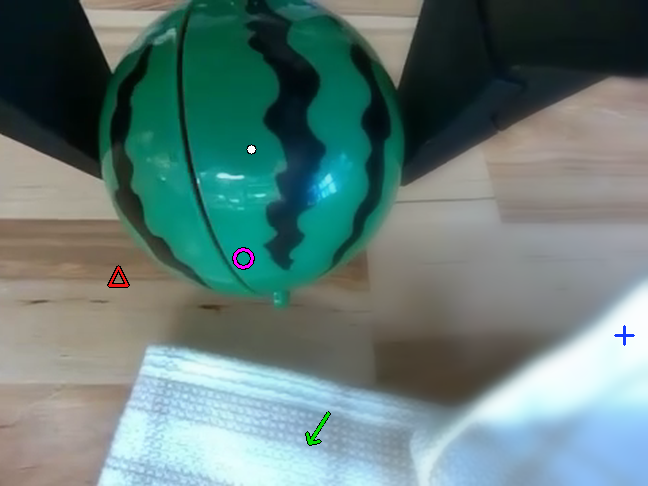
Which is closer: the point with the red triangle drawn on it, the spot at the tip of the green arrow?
the spot at the tip of the green arrow

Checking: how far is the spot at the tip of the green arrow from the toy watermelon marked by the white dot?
approximately 5.6 cm

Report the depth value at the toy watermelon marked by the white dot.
approximately 6.8 cm

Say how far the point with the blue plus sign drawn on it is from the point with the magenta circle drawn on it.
approximately 7.4 cm

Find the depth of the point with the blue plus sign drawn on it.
approximately 8.8 cm

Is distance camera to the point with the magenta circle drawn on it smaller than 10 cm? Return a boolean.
true

